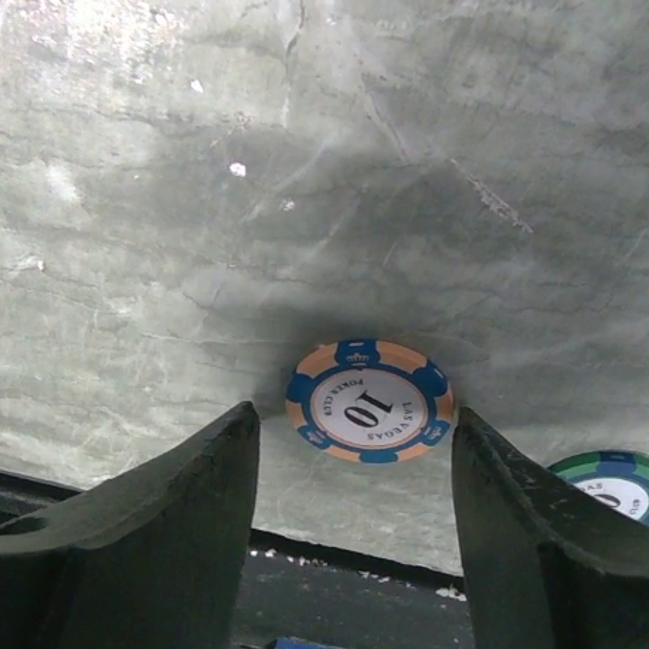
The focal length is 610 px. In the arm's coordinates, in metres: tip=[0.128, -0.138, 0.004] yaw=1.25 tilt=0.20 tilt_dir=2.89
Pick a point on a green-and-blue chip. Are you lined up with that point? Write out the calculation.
Green-and-blue chip: pixel (618, 485)
Going straight down, the gripper lands at: (355, 415)
Error right in the picture ≈ 0.069 m
Error up in the picture ≈ -0.021 m
Picture right, in the arm's axes = (cos(yaw), sin(yaw)) = (cos(1.25), sin(1.25)) = (0.315, 0.949)
Picture up, in the arm's axes = (-sin(yaw), cos(yaw)) = (-0.949, 0.315)
Move = error right × picture right + error up × picture up = 0.069 × (0.315, 0.949) + (-0.021) × (-0.949, 0.315) = (0.042, 0.059) m
Target = tip + move = (0.128, -0.138) + (0.042, 0.059) = (0.170, -0.079) m
Length of the move = √(0.042² + 0.059²) = 0.072 m
Lined up (within 0.02 m)? 0.072 ≥ 0.02, so no
